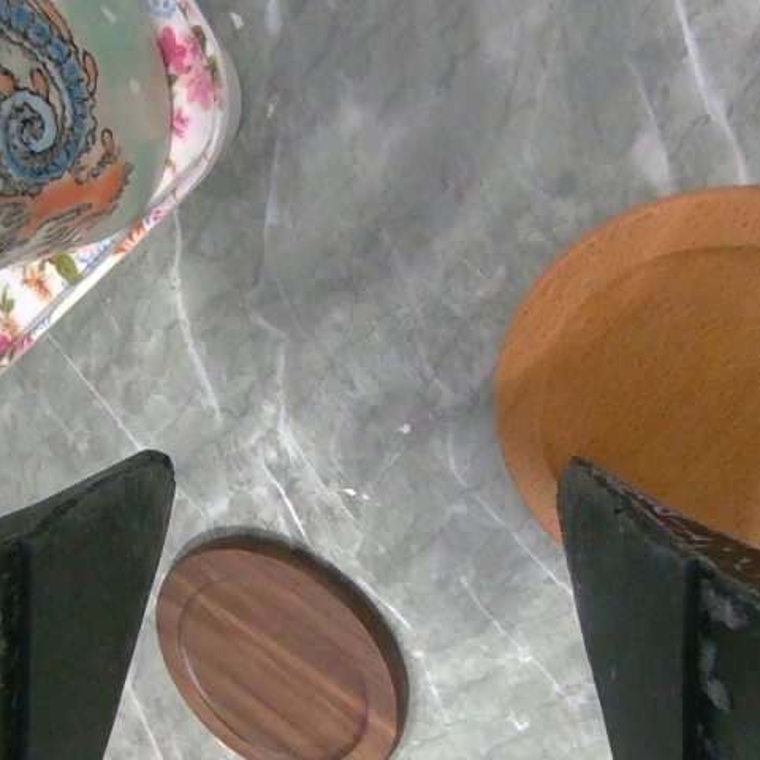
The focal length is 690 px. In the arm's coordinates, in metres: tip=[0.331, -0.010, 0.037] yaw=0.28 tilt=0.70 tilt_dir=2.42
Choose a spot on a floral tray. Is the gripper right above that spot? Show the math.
Floral tray: at (24, 296)
Spot straight below the gripper: (410, 423)
Error right in the picture ≈ -0.129 m
Error up in the picture ≈ 0.022 m
Picture right, in the arm's axes = (cos(yaw), sin(yaw)) = (cos(0.28), sin(0.28)) = (0.961, 0.276)
Picture up, in the arm's axes = (-sin(yaw), cos(yaw)) = (-0.276, 0.961)
Move = error right * picture right + error up * picture up = -0.129 * (0.961, 0.276) + 0.022 * (-0.276, 0.961) = (-0.130, -0.014) m
New position = tip + move = (0.331, -0.010) + (-0.130, -0.014) = (0.201, -0.024) m
Distance to move = sqrt((-0.130)^2 + (-0.014)^2) = 0.131 m
Lined up (within 0.02 m)? 0.131 >= 0.02, so no
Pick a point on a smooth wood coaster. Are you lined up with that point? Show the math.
Smooth wood coaster: at (748, 357)
Spot straight below the gripper: (410, 423)
Error right in the picture ≈ 0.072 m
Error up in the picture ≈ 0.029 m
Picture right, in the arm's axes = (cos(yaw), sin(yaw)) = (cos(0.28), sin(0.28)) = (0.961, 0.276)
Picture up, in the arm's axes = (-sin(yaw), cos(yaw)) = (-0.276, 0.961)
Move = error right * picture right + error up * picture up = 0.072 * (0.961, 0.276) + 0.029 * (-0.276, 0.961) = (0.061, 0.048) m
New position = tip + move = (0.331, -0.010) + (0.061, 0.048) = (0.392, 0.038) m
Distance to move = sqrt(0.061^2 + 0.048^2) = 0.078 m
Lined up (within 0.02 m)? 0.078 >= 0.02, so no
